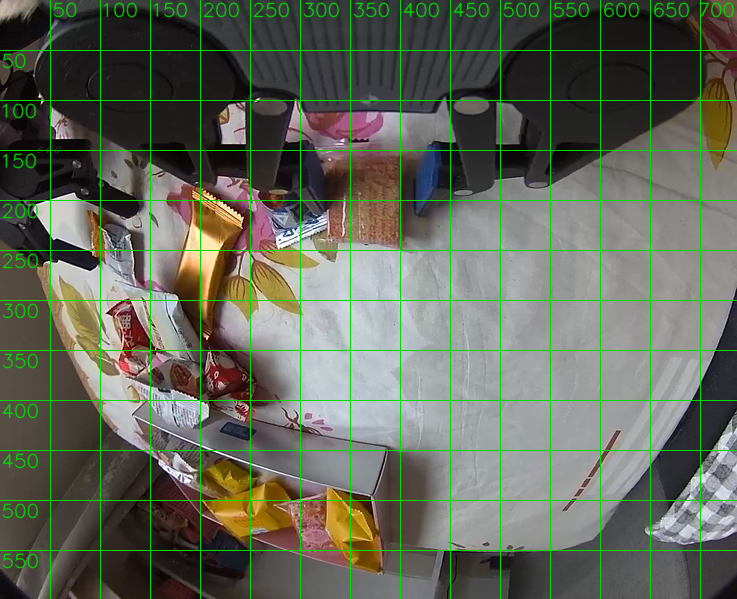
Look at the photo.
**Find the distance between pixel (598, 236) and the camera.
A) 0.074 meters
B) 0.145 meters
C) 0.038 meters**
B)

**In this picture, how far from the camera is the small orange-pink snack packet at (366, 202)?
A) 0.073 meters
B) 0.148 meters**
B)

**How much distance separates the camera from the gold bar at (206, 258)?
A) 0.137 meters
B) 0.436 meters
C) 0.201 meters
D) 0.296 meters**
C)

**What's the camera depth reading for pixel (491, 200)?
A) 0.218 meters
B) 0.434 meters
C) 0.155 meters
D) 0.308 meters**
C)

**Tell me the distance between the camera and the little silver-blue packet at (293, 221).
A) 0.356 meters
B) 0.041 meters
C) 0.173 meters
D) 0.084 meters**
C)

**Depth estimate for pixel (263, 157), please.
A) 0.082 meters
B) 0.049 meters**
A)

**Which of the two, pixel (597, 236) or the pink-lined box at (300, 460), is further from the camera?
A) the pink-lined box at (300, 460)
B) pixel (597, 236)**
A)

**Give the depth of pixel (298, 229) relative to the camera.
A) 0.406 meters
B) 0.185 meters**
B)

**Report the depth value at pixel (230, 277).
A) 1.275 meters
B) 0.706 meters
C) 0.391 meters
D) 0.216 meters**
D)

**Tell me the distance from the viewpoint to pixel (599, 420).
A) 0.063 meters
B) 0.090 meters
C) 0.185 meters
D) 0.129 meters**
C)

